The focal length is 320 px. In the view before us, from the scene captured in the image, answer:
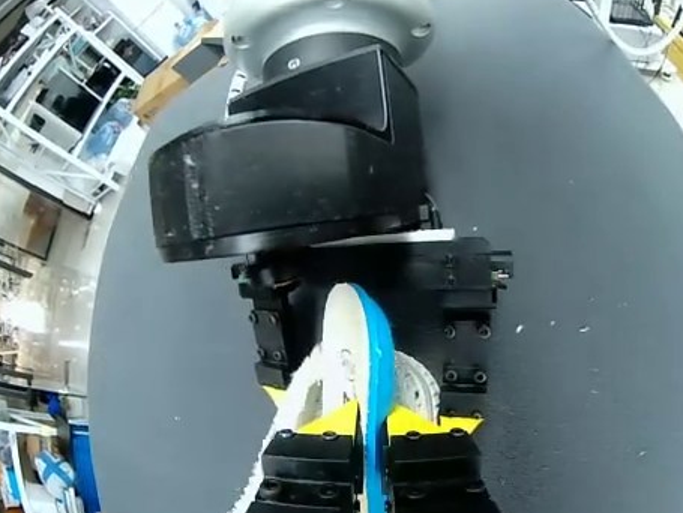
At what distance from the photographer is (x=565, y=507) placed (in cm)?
9.7

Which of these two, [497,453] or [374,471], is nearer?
[374,471]

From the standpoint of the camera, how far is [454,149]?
0.659ft

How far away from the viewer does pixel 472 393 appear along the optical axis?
0.112 m

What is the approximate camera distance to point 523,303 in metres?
0.150

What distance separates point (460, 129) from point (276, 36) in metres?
0.151

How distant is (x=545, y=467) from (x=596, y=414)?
4.0 cm

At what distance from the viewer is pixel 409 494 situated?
59 millimetres

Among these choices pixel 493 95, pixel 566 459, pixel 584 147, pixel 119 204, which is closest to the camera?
pixel 566 459

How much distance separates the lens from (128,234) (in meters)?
0.355

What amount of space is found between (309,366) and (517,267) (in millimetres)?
123

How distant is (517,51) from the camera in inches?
8.43

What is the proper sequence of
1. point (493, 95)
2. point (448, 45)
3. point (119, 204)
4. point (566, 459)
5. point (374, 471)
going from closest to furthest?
point (374, 471), point (566, 459), point (493, 95), point (448, 45), point (119, 204)

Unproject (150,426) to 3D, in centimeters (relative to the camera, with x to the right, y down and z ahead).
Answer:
(-18.7, 15.4, 22.9)

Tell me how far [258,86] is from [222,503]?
26.7 centimetres

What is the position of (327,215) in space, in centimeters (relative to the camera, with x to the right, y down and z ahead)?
(-0.3, -0.9, 6.5)

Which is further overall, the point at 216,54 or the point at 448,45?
the point at 216,54

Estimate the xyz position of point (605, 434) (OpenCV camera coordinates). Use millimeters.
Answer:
(139, 92, 104)

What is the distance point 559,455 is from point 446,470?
0.110 meters

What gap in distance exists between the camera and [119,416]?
25.6 centimetres

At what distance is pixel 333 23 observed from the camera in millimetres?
96

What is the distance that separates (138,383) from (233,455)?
144mm

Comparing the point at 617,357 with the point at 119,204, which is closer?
the point at 617,357
